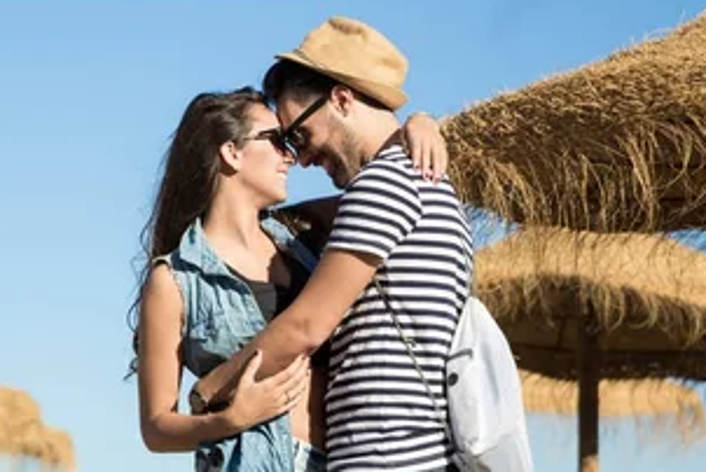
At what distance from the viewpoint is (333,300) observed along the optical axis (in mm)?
2659

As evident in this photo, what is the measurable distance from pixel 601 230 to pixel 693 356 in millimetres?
5174

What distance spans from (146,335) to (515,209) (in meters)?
4.17

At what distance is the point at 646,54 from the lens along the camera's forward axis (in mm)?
6436

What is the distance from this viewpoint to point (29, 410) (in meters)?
19.3

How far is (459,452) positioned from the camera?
8.98 ft

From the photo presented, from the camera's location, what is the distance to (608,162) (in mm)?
6440

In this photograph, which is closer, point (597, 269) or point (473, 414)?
point (473, 414)

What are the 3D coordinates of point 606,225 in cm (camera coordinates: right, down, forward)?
(104, -4, 710)

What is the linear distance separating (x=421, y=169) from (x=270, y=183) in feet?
1.18

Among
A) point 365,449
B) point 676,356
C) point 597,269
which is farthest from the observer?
point 676,356

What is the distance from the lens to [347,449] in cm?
271

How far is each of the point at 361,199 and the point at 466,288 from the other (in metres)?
0.27

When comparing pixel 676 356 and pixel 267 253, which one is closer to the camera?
pixel 267 253

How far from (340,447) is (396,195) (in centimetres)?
41

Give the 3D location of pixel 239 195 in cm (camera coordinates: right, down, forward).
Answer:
(-20, -7, 303)

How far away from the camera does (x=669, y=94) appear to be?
6112 millimetres

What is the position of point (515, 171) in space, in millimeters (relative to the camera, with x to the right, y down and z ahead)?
(619, -246, 6580)

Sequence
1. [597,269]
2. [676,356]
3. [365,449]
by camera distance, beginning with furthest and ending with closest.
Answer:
1. [676,356]
2. [597,269]
3. [365,449]

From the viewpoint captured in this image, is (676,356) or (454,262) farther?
(676,356)

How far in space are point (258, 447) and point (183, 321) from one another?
28 centimetres

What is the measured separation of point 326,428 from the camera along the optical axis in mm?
2822

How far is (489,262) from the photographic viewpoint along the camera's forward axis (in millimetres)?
10248
